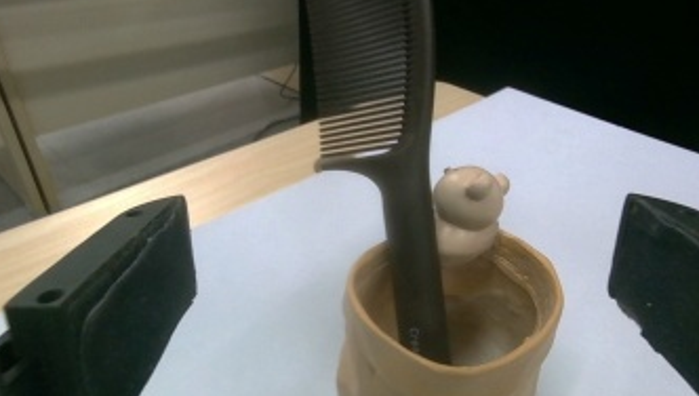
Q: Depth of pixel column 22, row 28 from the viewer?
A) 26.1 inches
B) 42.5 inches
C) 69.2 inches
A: B
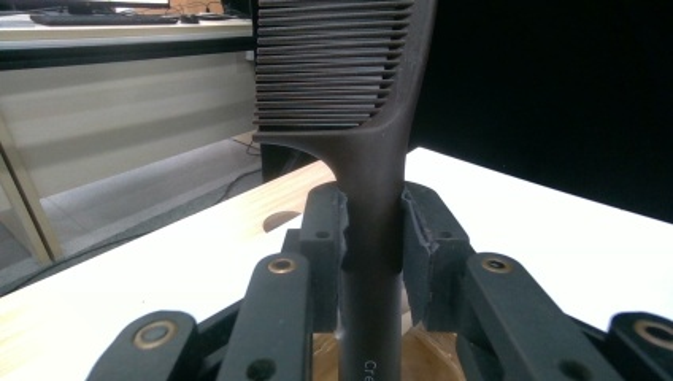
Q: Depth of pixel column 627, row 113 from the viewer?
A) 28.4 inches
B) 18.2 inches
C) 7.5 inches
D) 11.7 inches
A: B
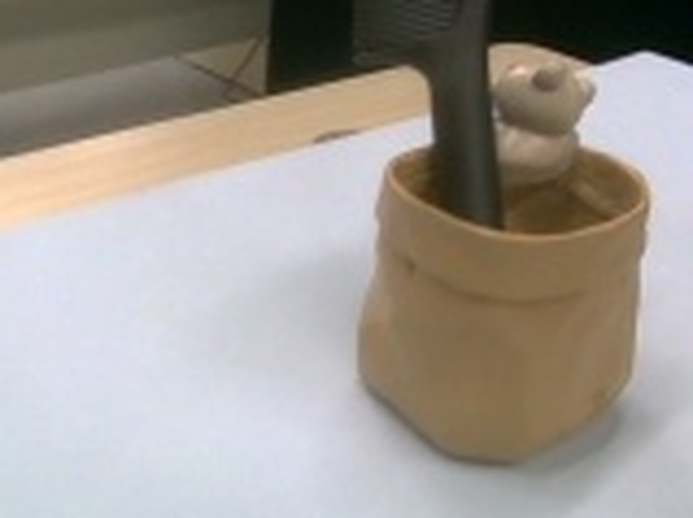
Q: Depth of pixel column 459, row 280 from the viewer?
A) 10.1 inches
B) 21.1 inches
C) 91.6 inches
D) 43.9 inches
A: A
